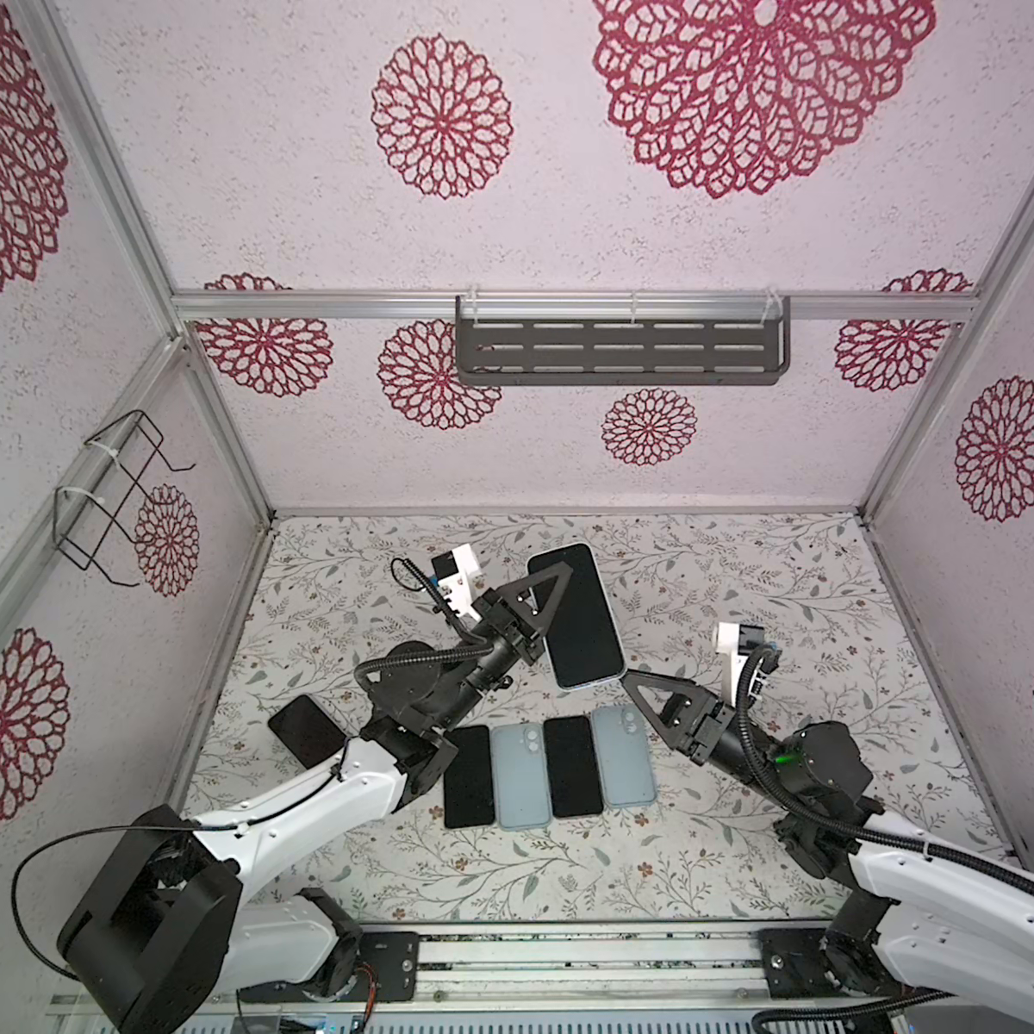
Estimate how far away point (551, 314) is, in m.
0.943
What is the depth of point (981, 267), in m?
0.919
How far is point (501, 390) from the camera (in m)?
1.080
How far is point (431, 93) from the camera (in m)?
0.756
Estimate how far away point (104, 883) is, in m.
0.438
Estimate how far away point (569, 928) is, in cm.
79.0
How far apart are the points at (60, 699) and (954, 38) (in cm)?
127.8
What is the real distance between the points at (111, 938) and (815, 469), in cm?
122.3
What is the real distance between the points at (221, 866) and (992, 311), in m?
1.166
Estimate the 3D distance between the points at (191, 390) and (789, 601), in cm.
104.9
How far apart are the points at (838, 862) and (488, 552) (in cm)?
75.7
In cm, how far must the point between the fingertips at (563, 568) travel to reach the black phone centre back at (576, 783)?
36.4
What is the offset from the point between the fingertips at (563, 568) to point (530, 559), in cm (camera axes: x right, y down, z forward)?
-3.6, -0.9, 0.0
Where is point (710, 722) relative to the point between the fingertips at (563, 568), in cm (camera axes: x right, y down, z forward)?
13.5, 14.6, -7.7
